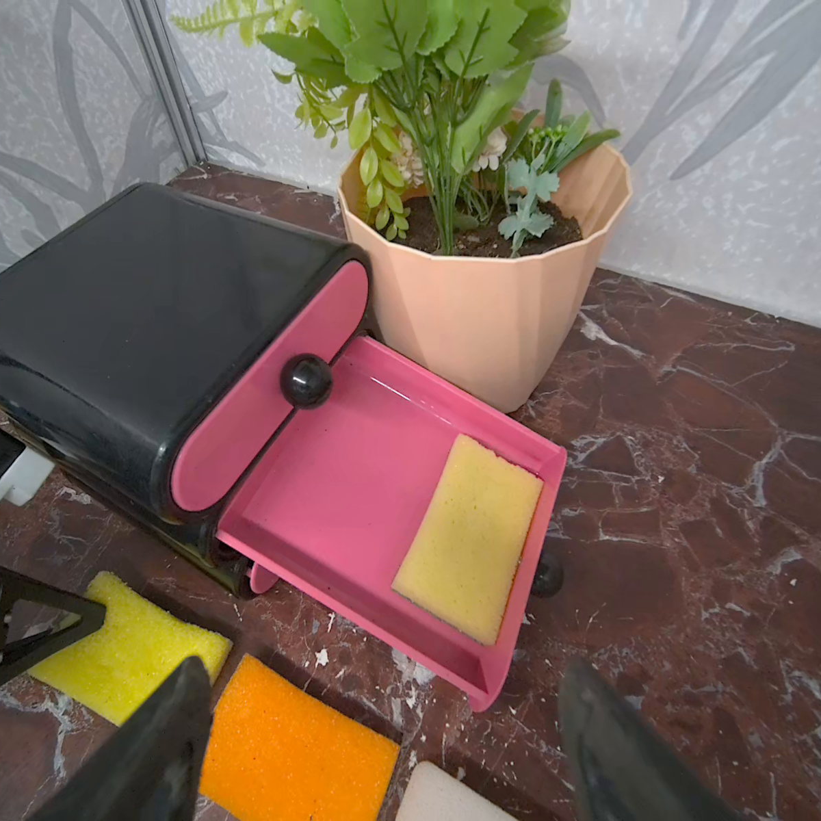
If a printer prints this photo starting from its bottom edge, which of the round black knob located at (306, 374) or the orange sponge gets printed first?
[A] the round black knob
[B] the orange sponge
B

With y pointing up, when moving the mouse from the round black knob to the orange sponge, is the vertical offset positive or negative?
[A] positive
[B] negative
B

